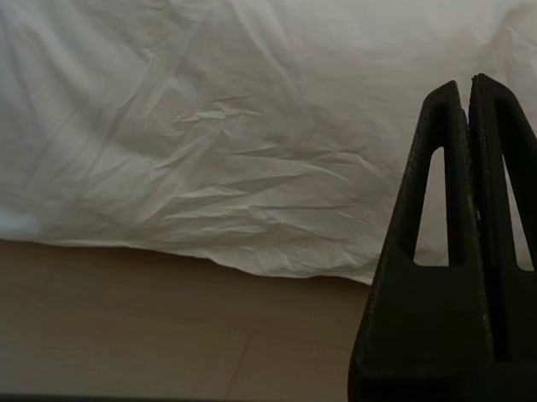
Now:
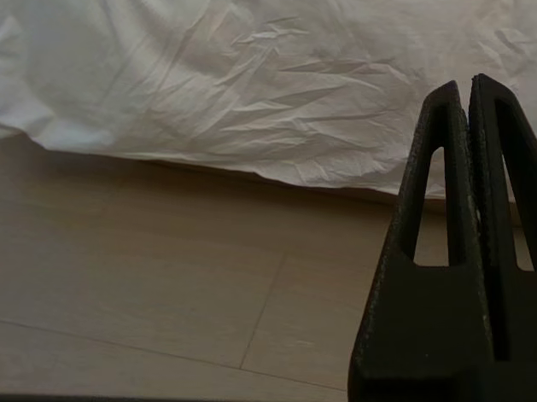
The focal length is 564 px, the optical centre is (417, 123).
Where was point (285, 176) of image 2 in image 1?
[243, 263]
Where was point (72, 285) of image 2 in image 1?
[4, 377]
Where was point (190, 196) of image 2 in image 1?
[147, 264]
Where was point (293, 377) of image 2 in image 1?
out of view
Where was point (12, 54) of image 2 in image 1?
out of view
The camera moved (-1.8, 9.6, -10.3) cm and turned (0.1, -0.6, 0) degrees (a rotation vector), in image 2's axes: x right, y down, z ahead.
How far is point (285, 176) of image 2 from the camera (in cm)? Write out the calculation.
Same point in image 1: (243, 263)
Lens distortion: small
Without the rotation = (243, 263) rotated by (-0.1, 0.6, 0) degrees = (249, 264)
Shift in y = 264 - 176 = 88 px
Pixels from centre = 264 - 123 = 141 px
Depth = (focal length × move down - pixels from centre × move ahead) / shift = (564 × 9.6 - 141 × (-10.3)) / 88 = (5414.4 - (-1452.3)) / 88 = 6866.7 / 88 = 78.0 cm
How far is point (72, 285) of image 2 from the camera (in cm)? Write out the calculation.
Same point in image 1: (4, 377)
Lens distortion: small
Without the rotation = (4, 377) rotated by (-0.1, 0.6, 0) degrees = (13, 376)
Shift in y = 376 - 285 = 91 px
Pixels from centre = 376 - 123 = 253 px
Depth = (focal length × move down - pixels from centre × move ahead) / shift = (564 × 9.6 - 253 × (-10.3)) / 91 = (5414.4 - (-2605.9)) / 91 = 8020.3 / 91 = 88.1 cm
